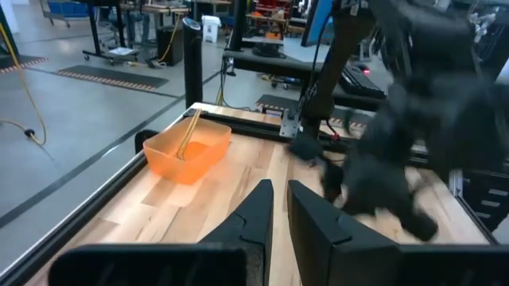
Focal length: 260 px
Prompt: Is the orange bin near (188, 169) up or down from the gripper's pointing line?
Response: It's down in the gripper's frame.

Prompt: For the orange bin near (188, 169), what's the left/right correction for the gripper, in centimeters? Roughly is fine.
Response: Around 15 centimetres left.

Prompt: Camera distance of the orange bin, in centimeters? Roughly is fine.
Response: Roughly 52 centimetres.

